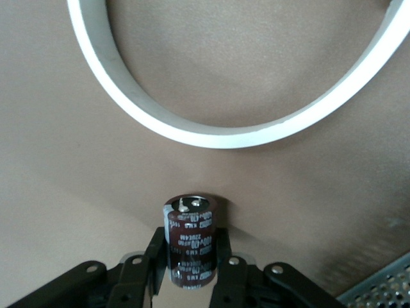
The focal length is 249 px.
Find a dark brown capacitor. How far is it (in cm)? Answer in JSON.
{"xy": [189, 221], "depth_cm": 13.0}
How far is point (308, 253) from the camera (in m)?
0.150
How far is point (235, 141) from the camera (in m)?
0.123
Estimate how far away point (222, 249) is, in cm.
13.2
